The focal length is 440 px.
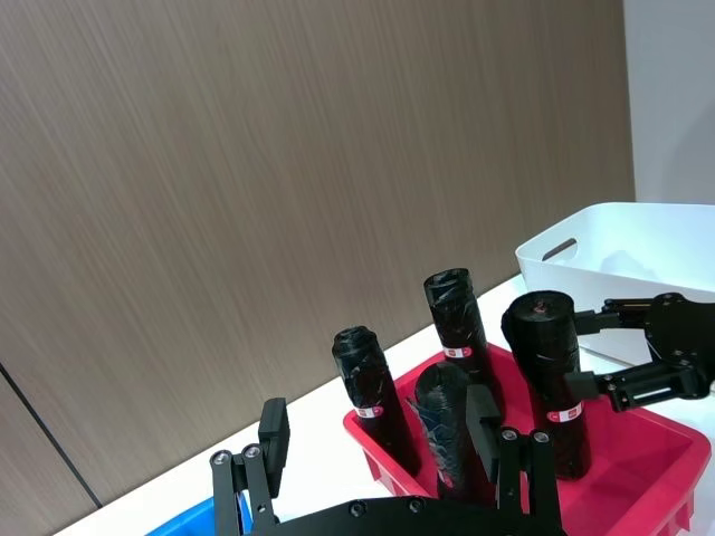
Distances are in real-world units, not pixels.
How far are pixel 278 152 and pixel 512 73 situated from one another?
0.392m

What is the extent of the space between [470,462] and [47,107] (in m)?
0.494

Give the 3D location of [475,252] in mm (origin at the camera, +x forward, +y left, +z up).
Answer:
(706, -186, 14)

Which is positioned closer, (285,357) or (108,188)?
(108,188)

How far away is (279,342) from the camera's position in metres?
0.582

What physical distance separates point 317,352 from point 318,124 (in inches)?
11.97

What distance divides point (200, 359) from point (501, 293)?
469 millimetres

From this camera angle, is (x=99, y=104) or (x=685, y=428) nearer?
(x=685, y=428)

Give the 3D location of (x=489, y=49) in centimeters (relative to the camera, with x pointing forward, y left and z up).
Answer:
(64.5, -19.3, 31.3)

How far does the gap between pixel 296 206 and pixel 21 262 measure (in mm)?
296

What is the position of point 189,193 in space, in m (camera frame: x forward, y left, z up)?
(0.500, 0.193, 0.077)

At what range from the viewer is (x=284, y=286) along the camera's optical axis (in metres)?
0.571

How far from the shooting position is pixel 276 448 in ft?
0.534

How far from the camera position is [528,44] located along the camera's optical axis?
0.675 metres

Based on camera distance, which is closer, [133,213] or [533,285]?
[133,213]

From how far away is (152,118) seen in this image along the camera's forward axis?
1.542 ft

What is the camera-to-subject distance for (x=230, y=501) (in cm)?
14.5

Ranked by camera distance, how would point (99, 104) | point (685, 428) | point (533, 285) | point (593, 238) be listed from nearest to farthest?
point (685, 428) < point (99, 104) < point (533, 285) < point (593, 238)

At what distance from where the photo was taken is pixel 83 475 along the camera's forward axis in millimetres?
501

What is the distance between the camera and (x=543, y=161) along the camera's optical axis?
2.412 ft

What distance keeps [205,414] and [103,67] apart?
1.351 feet

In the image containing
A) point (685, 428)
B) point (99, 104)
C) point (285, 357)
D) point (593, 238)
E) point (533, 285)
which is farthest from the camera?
point (593, 238)

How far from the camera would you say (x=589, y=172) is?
791 mm
